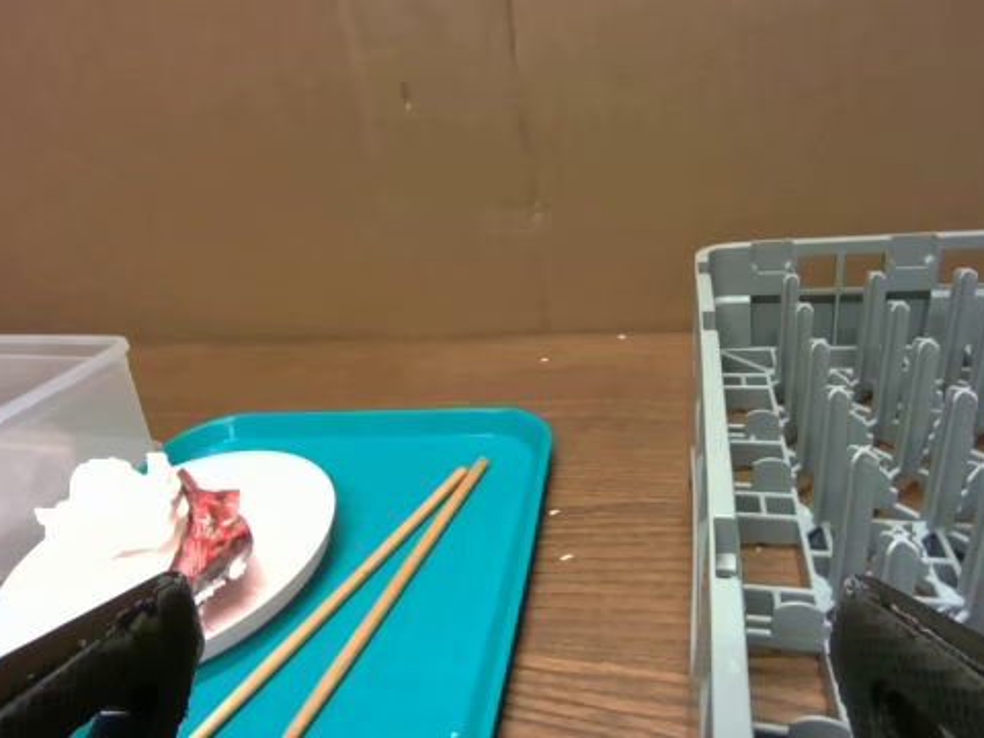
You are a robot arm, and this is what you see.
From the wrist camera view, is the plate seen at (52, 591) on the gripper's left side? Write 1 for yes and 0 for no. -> 1
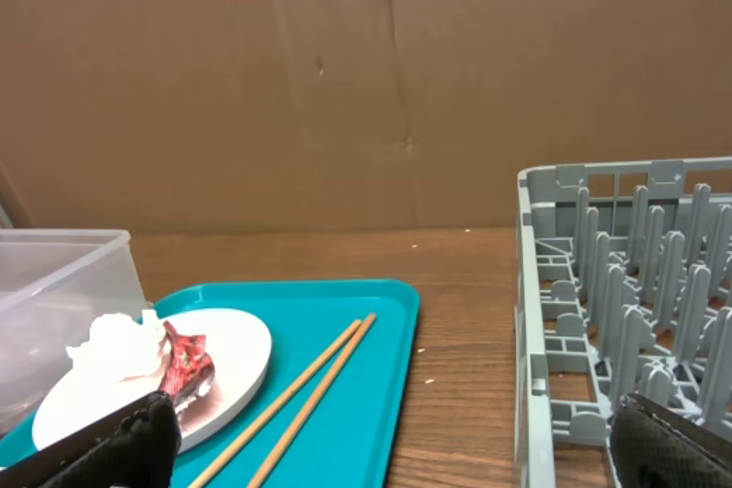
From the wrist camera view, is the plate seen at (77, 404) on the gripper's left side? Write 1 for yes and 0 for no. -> 1
